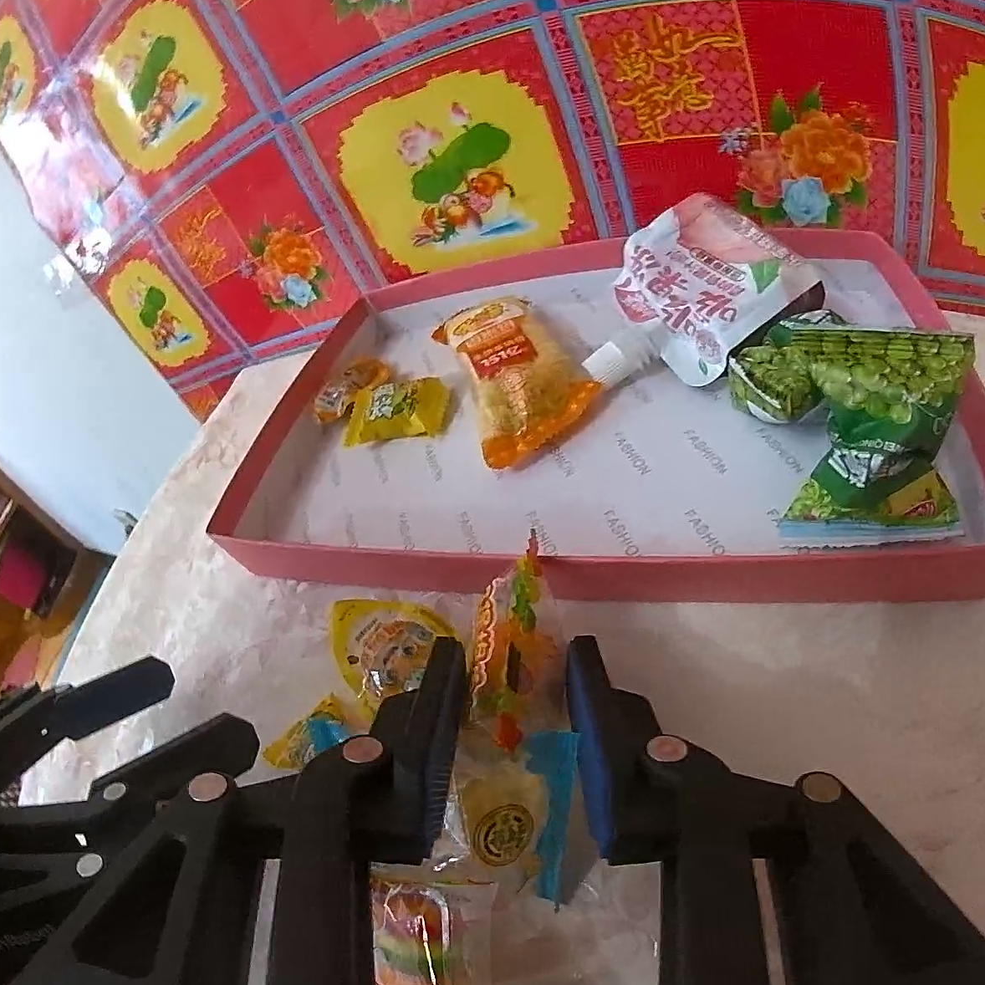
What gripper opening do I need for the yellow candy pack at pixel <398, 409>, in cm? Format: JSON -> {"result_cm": 2.4}
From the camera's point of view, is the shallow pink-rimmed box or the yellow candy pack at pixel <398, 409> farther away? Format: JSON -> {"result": "yellow candy pack"}
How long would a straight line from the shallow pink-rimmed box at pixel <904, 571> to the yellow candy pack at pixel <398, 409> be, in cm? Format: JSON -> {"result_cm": 19.0}
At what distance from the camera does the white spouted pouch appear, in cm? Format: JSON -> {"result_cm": 17.3}
